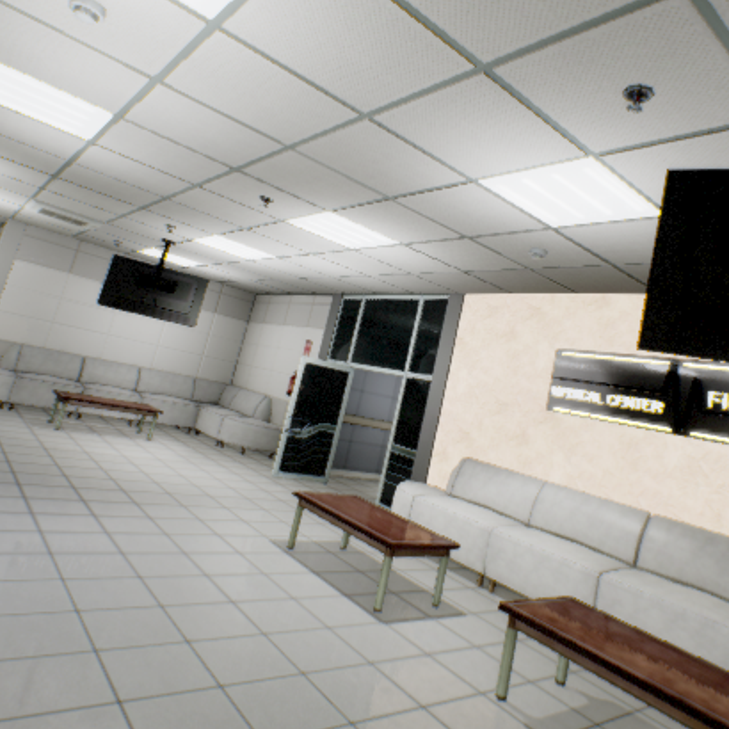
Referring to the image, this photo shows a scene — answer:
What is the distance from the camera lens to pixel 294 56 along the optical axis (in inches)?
115

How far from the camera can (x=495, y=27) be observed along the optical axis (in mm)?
2285

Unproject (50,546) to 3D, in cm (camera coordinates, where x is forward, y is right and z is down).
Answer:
(475, -233, 132)

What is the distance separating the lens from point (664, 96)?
2.45m

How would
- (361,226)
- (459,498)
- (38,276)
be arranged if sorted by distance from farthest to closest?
(38,276)
(459,498)
(361,226)

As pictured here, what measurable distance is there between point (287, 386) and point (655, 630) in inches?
328

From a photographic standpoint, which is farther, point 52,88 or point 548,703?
point 52,88

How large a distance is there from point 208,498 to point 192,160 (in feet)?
13.3

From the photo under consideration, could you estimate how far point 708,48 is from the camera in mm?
2070

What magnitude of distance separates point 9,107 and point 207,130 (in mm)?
1916

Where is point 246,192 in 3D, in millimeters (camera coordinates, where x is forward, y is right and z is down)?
(5679, -1173, -1752)

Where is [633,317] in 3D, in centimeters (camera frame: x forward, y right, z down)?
(596, 295, -53)

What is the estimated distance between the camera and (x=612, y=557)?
5.51 metres

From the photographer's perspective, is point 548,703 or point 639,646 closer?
point 639,646

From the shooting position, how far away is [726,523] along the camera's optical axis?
195 inches

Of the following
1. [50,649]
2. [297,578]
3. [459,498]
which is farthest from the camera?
[459,498]

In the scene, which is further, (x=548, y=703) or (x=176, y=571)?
(x=176, y=571)

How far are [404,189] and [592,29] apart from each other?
2452mm

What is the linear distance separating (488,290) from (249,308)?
7.70 metres

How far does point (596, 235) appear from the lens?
4.48 meters

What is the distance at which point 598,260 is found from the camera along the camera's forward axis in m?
5.12

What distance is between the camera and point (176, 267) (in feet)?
40.4

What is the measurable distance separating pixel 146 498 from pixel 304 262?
12.4 ft
